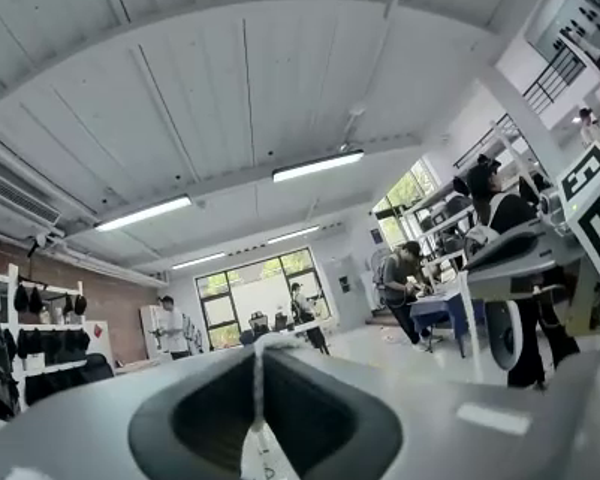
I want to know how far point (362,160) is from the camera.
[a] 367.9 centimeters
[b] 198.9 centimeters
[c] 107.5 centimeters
[a]
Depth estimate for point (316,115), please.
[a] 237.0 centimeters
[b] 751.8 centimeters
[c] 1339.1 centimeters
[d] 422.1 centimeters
[a]
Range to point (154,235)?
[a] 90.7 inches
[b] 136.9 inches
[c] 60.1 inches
[b]
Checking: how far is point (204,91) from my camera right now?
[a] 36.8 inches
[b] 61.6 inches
[b]
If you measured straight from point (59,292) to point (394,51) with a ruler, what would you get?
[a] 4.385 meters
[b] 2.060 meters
[a]
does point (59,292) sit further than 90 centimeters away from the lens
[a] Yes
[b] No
[a]
